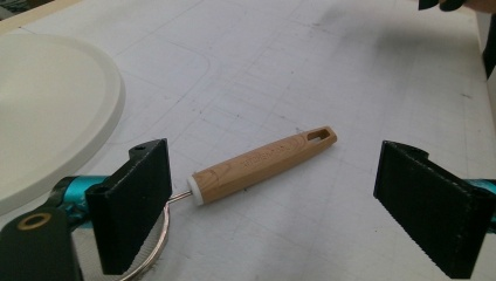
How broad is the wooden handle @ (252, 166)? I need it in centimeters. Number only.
2.1
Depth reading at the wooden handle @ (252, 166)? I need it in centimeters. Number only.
17.3
